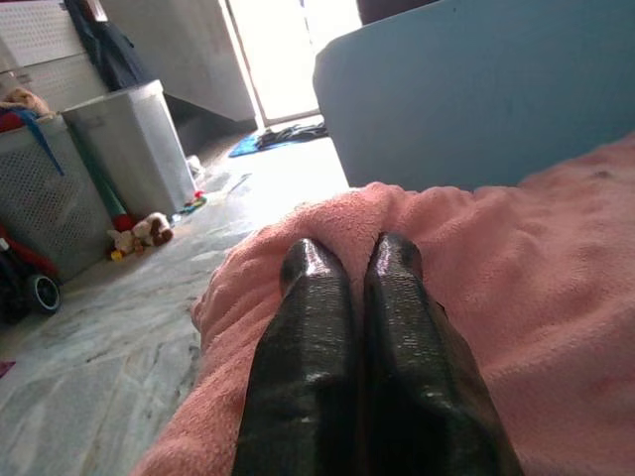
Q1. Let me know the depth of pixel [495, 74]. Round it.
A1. approximately 35 centimetres

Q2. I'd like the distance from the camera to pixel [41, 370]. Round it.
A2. approximately 113 centimetres

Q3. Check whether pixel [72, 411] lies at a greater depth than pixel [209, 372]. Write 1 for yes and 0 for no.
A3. 1

